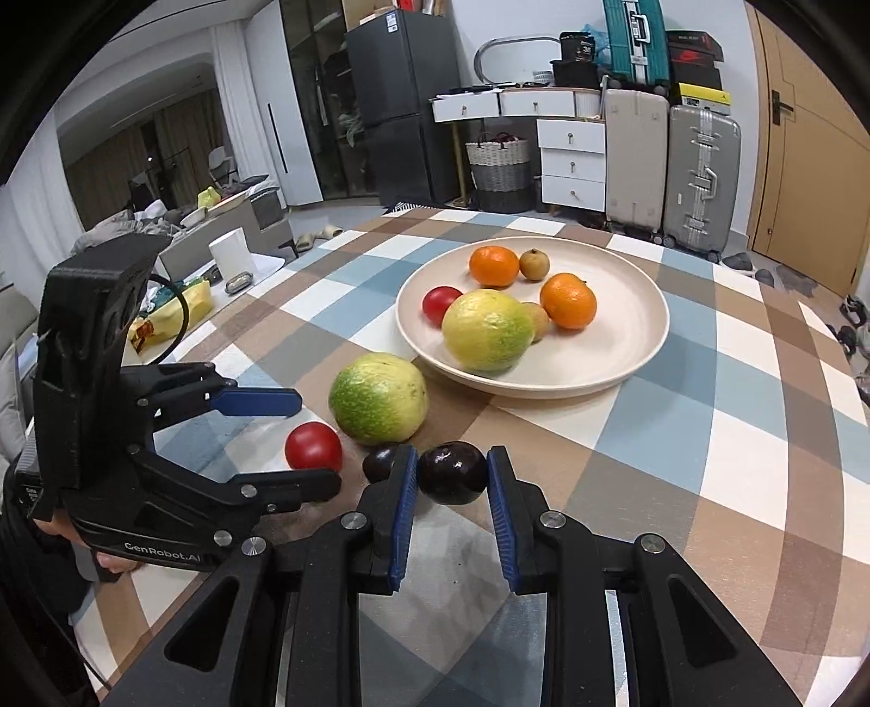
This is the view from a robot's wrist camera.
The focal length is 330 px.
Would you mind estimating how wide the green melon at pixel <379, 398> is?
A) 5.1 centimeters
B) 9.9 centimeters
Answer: A
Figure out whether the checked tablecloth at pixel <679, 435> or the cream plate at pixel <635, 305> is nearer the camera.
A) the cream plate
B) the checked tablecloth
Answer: B
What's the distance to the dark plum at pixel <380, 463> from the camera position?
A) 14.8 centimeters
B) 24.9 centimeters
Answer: A
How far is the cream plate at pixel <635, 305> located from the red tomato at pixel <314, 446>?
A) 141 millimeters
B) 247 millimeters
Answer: B
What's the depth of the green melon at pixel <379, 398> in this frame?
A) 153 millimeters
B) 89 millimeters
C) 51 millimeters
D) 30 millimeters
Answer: A
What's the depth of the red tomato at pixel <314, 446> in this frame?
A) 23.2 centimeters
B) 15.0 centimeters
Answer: B
